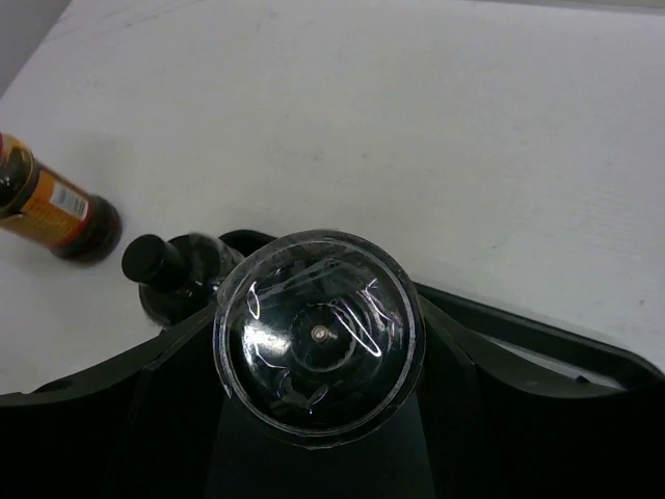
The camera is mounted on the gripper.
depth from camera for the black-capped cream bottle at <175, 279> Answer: Roughly 207 millimetres.
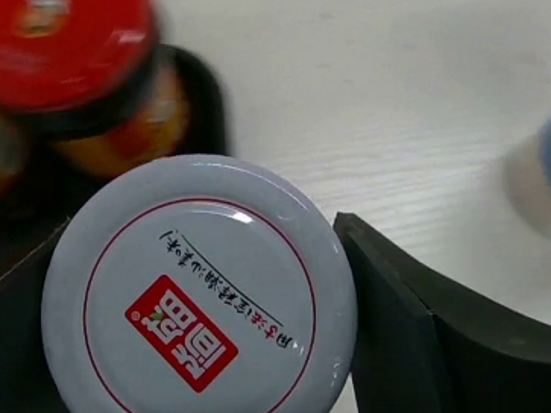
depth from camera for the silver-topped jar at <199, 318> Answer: Roughly 115 millimetres.
